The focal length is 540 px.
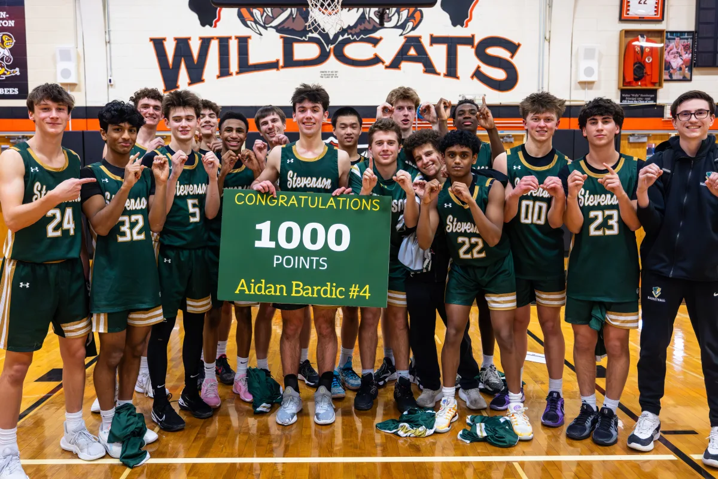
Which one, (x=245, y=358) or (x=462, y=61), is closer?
(x=245, y=358)

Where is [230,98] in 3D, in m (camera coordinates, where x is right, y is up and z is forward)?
(-2.57, 2.81, 10.84)

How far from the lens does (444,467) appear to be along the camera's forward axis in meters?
3.24

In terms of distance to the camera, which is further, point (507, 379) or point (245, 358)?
point (245, 358)

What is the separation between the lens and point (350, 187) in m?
3.97

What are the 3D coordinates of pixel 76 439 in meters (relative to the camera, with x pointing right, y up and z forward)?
(-1.76, -1.25, 3.39)

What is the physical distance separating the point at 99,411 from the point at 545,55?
33.0ft

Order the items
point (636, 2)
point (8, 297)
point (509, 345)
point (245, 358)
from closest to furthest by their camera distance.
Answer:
point (8, 297) → point (509, 345) → point (245, 358) → point (636, 2)

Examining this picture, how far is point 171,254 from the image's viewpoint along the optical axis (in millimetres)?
3797

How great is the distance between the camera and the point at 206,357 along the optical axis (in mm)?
4199

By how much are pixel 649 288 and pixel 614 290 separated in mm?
207

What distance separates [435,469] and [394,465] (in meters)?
0.25

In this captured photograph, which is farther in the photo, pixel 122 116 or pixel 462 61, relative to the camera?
pixel 462 61

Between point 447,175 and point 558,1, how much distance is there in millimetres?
8597

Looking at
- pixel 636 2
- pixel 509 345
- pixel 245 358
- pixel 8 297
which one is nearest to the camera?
pixel 8 297

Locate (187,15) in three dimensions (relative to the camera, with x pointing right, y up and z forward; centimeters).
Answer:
(-333, 435, 1056)

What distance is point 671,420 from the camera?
3.91 meters

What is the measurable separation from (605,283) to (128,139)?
3144mm

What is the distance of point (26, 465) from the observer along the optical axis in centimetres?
328

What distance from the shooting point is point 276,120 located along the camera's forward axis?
16.7ft

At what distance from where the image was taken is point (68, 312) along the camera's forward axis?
318 centimetres

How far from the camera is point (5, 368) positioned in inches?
121

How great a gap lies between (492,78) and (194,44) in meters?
5.91
